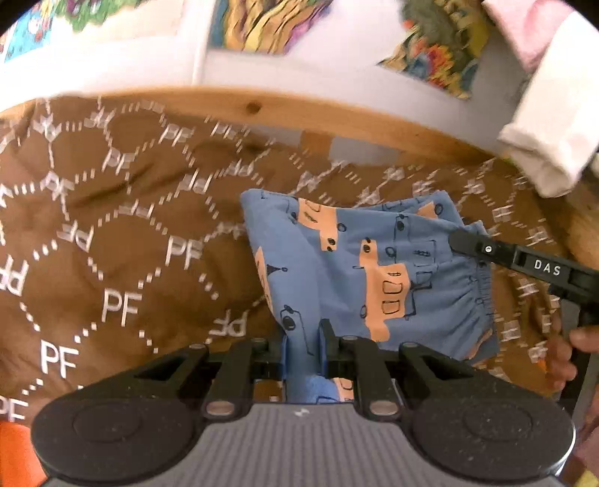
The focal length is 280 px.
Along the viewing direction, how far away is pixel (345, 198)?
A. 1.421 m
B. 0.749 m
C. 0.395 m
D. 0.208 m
C
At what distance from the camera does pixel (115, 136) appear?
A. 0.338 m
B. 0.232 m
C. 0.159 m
B
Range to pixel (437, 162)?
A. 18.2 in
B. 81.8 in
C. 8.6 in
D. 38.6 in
A
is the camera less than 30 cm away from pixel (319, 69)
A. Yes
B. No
B
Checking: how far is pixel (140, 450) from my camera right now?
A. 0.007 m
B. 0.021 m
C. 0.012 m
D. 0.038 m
D
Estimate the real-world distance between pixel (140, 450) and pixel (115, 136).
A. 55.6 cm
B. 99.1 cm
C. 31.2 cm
C
